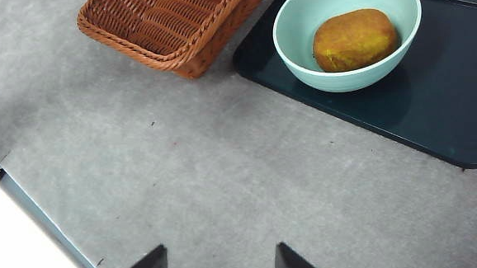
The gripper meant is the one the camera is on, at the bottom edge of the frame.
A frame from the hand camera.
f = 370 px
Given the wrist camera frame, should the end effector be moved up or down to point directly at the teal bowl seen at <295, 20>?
up
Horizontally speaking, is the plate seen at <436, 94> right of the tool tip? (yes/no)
yes
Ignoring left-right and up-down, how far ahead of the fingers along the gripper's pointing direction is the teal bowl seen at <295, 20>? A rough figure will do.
28 cm
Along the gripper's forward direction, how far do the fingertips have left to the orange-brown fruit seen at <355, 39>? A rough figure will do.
23 cm
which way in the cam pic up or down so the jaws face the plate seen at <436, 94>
up
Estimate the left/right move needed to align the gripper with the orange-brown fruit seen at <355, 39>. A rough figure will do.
12 cm to the right
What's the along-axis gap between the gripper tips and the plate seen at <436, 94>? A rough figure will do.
22 cm
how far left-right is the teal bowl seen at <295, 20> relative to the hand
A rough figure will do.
7 cm to the right
